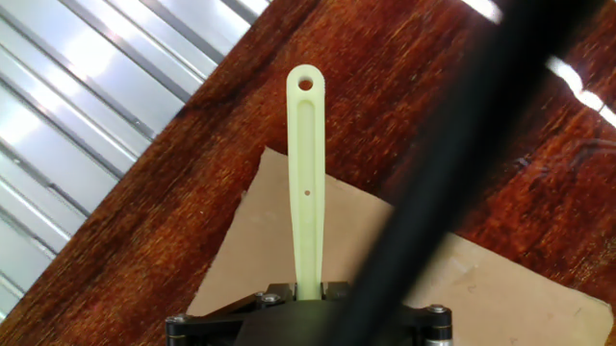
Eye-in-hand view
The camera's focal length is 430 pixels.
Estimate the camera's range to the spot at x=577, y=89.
Maybe 33.3 centimeters.
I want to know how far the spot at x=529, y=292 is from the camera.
Estimated at 32.7 centimeters.
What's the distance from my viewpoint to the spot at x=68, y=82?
Close to 33.5 centimeters.
